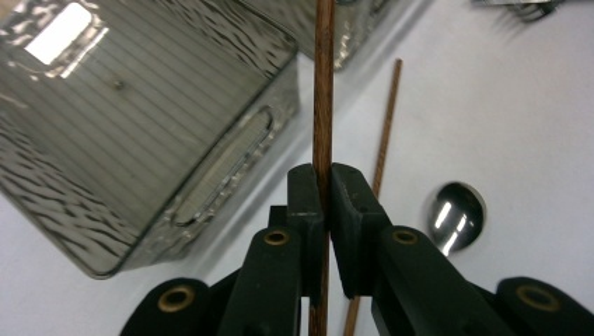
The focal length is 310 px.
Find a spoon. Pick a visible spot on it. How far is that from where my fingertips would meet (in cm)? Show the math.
Where the fingertips would meet: at (322, 188), depth ≈ 11.4 cm
Spoon: at (457, 212), depth ≈ 21.0 cm
Ahead = object depth − fingertip depth = 21.0 − 11.4 = 9.6 cm
Right of the fingertips ≈ 10.2 cm
Down from the fingertips ≈ 2.3 cm
Straight-line distance = √(ahead² + right² + down²) = √(9.6² + 10.2² + 2.3²) = 14.2 cm
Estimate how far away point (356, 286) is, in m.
0.07
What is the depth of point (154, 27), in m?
0.26
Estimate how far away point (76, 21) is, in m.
0.26
